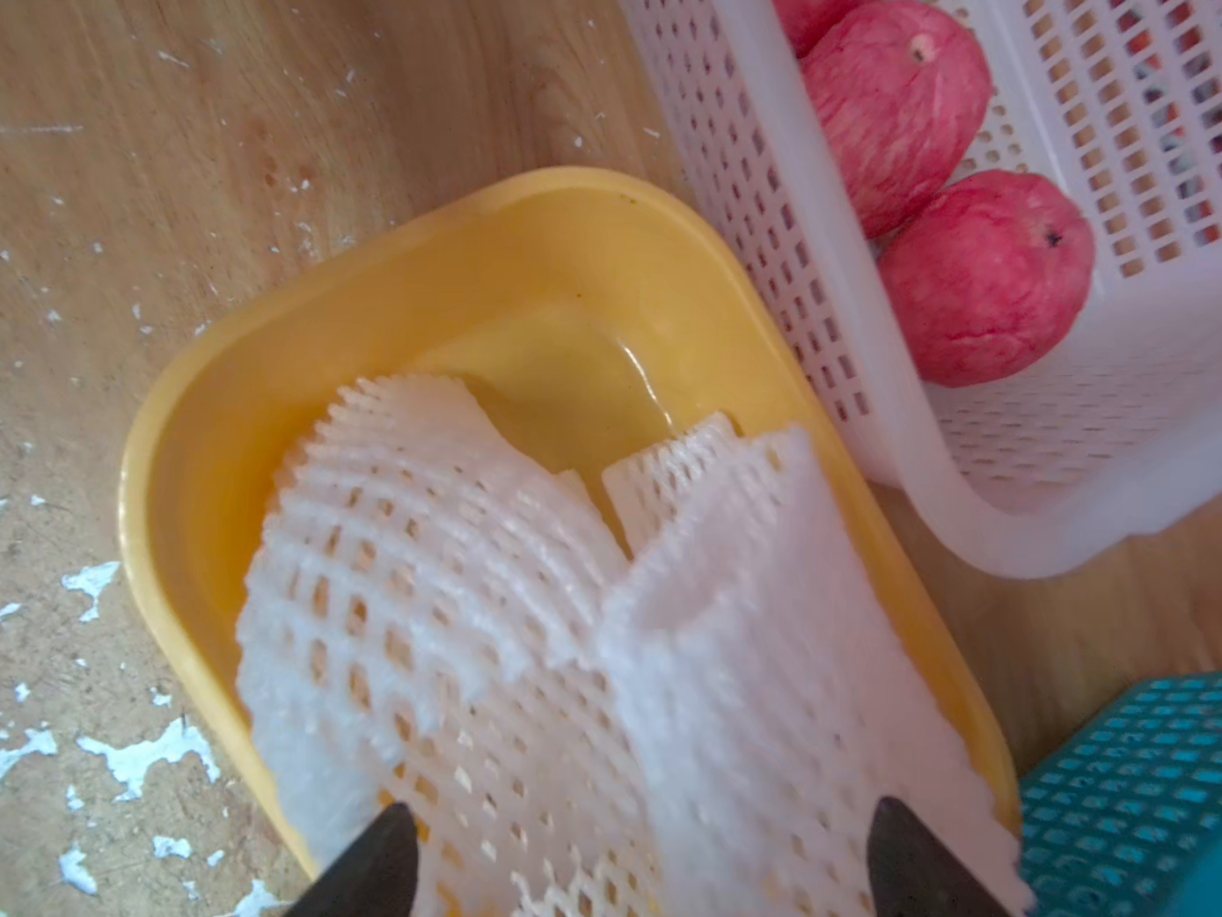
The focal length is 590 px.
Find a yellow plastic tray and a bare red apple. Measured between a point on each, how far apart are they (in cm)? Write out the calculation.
Yellow plastic tray: pixel (560, 290), depth ≈ 20.9 cm
Bare red apple: pixel (989, 264), depth ≈ 20.2 cm
Difference across the image ≈ 14.7 cm
Depth difference = 20.9 − 20.2 = 0.7 cm
Distance = √(difference across the image² + depth difference²) = √(14.7² + 0.7²) = 14.7 cm
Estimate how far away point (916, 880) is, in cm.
8.1
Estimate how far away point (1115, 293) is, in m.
0.291
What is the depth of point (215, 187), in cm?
19.4
